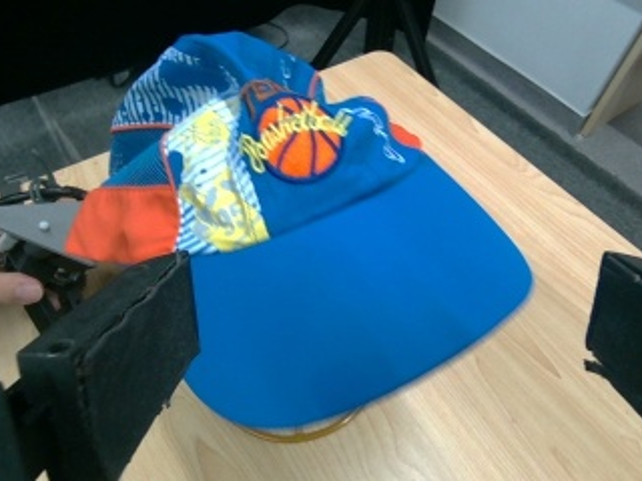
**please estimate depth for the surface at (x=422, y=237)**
15.9 centimeters

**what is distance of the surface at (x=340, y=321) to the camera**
13.9 centimeters

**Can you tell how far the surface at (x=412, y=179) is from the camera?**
18.4 centimeters

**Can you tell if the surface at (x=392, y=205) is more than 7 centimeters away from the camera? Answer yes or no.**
yes

